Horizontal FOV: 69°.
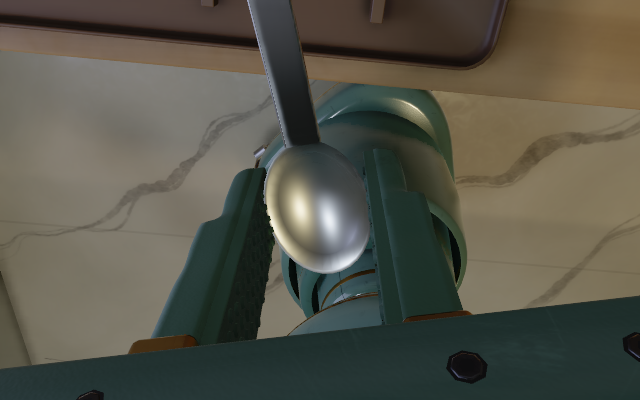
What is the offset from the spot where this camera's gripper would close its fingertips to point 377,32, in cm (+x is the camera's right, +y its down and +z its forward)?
(3.8, -10.6, 15.4)

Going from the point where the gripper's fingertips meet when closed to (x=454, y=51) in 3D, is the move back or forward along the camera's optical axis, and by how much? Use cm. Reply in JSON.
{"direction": "forward", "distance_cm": 15.9}

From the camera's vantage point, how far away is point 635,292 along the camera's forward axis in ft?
4.868

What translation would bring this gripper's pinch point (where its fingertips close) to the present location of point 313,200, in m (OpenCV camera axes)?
(-0.002, 0.005, -0.007)

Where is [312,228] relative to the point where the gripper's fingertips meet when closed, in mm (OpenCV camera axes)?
(-2, 14, -2)

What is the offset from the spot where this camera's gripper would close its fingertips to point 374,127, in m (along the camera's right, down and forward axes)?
(0.100, -0.128, 0.701)

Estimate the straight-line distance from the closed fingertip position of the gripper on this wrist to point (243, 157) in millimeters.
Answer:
1139

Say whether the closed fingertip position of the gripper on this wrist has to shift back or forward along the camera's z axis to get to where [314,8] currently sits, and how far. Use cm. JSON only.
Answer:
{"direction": "forward", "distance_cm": 14.7}

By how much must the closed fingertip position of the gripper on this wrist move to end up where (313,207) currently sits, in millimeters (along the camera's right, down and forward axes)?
(-2, 7, -5)

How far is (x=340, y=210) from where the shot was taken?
147 millimetres

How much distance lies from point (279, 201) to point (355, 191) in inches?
0.92

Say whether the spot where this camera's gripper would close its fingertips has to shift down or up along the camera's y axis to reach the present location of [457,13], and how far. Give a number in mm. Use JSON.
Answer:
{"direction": "up", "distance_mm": 115}

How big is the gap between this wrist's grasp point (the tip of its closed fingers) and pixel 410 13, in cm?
19.7

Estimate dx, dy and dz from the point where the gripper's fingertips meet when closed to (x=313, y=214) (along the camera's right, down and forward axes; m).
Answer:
(-0.002, 0.009, -0.004)

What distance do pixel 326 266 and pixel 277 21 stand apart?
0.077m

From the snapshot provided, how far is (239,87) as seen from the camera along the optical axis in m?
1.168

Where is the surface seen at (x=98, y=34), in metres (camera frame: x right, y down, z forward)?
(-0.143, -0.107, 0.301)

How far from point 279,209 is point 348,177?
2.4 centimetres

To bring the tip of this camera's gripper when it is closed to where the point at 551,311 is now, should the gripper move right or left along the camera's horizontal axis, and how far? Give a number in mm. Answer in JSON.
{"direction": "right", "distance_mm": 31}

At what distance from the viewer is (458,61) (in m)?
0.314
